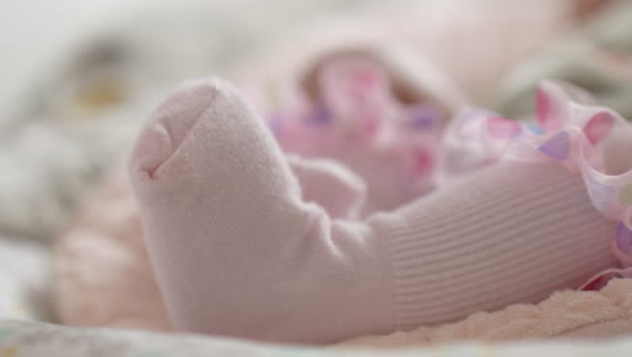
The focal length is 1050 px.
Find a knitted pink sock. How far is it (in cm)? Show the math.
Location: (336, 263)
Opposite edges: (142, 210), (616, 263)
Apparent size = √((616 - 142)² + (263 - 210)²) = 477 px
Actual size ≈ 13.5 cm
Depth = focal length × actual size / apparent size = 1050 × 13.5 / 477 = 29.7 cm
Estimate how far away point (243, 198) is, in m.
0.289
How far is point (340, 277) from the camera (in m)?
0.297
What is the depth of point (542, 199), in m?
0.302
